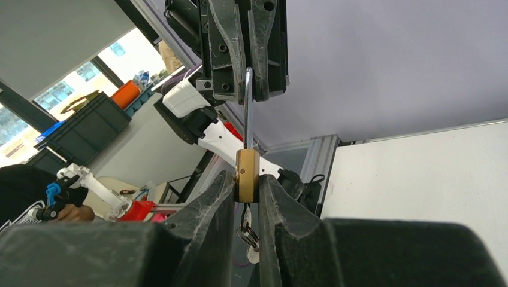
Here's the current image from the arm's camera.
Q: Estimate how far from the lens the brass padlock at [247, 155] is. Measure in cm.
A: 13.2
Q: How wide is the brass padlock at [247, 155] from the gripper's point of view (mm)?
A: 11
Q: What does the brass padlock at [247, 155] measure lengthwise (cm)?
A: 2.7
